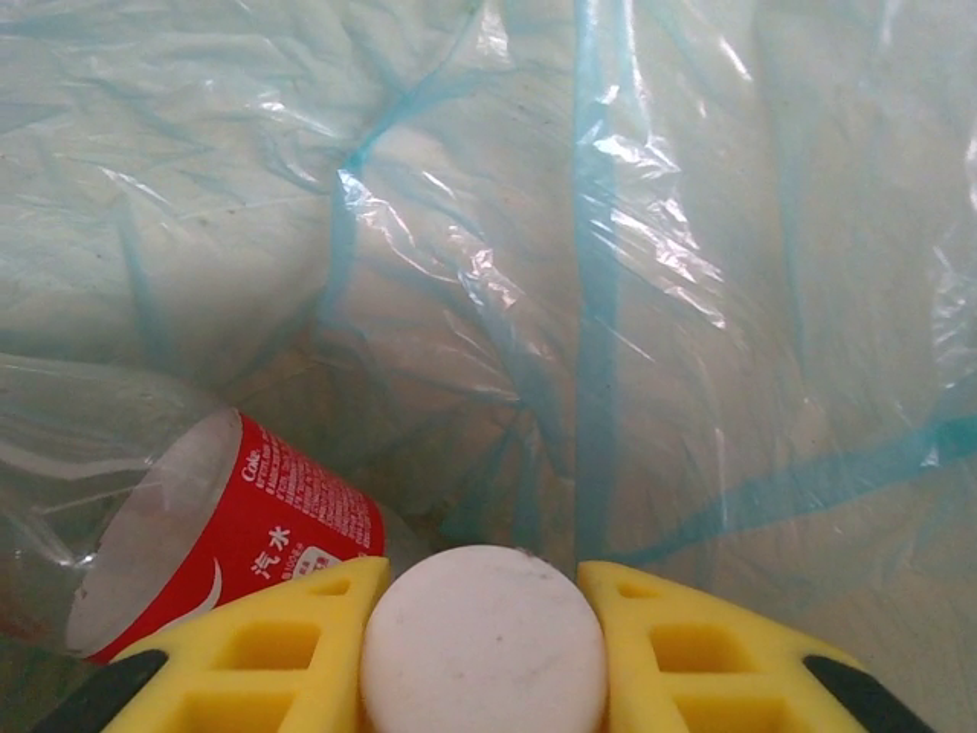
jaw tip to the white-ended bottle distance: 3 centimeters
